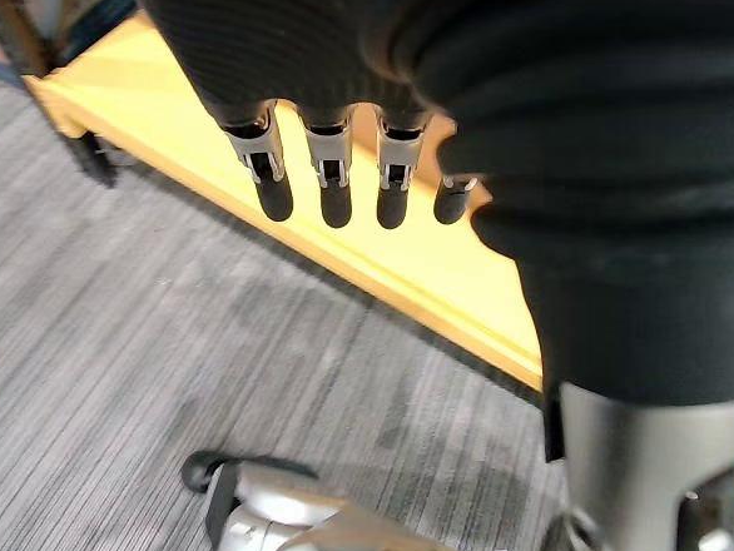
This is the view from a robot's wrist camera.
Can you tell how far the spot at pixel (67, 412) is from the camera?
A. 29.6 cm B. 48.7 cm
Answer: B
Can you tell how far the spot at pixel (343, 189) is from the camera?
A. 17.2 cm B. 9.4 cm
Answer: A
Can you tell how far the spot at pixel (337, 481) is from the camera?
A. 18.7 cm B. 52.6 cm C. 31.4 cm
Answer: B
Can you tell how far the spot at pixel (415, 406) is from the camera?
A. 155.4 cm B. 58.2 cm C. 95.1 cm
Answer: B
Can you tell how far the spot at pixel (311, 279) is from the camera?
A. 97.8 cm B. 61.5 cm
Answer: B
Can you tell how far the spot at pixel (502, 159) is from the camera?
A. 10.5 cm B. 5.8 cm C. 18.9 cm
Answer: B
